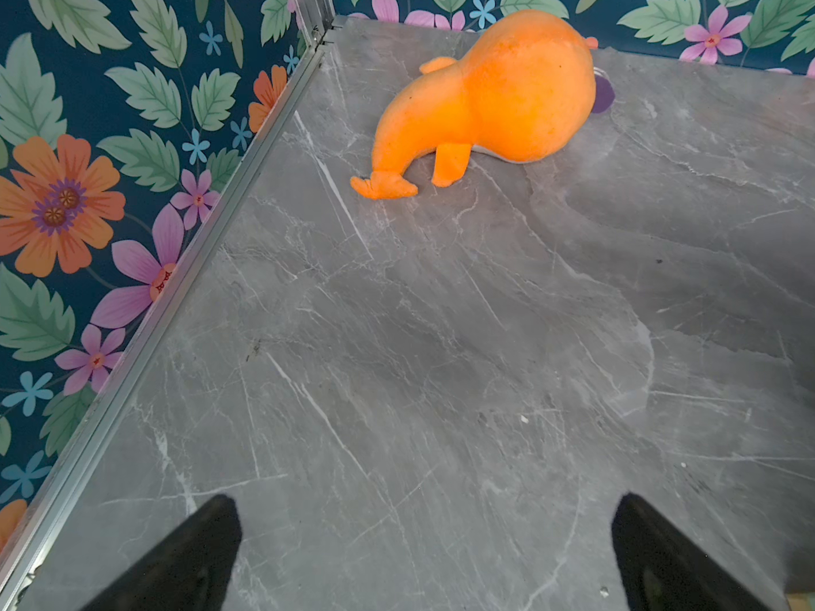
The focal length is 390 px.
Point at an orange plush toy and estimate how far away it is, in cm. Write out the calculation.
Location: (505, 101)
Opposite edges: (352, 186), (589, 51)
Size in the image = sqrt((589 - 352)^2 + (186 - 51)^2) = 273 px
True size: about 22.5 cm
Distance = focal length * true size / size in the image = 390 * 22.5 / 273 = 32.1 cm
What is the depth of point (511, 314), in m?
0.315
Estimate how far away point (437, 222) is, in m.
0.356
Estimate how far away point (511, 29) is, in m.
0.311
